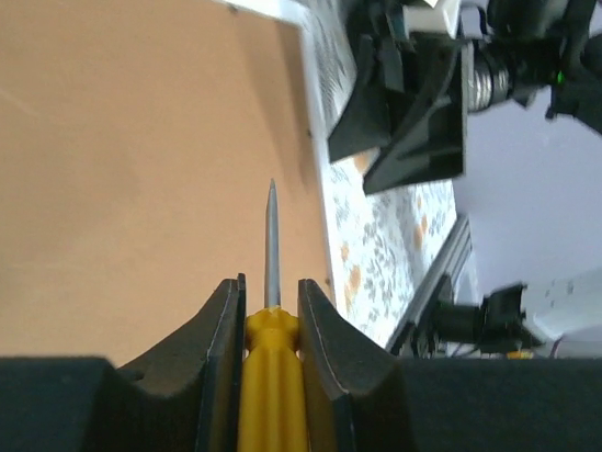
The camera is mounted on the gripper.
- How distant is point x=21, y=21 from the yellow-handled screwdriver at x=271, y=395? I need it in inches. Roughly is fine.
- The direct distance between the yellow-handled screwdriver at x=271, y=395 and point x=21, y=21 works out to 8 in.
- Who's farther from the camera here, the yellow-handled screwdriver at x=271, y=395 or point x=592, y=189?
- Checking the yellow-handled screwdriver at x=271, y=395 against point x=592, y=189, the farther from the camera turns out to be point x=592, y=189.
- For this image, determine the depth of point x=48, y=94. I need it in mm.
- Point x=48, y=94 has a depth from the camera of 203 mm.
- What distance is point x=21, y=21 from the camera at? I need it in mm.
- The camera is separated from point x=21, y=21 by 196 mm.
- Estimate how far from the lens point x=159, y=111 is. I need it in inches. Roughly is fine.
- In camera coordinates, point x=159, y=111 has a depth of 10 in.
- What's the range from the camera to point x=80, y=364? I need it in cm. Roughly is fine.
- From where the picture was taken, point x=80, y=364 is about 3 cm away.
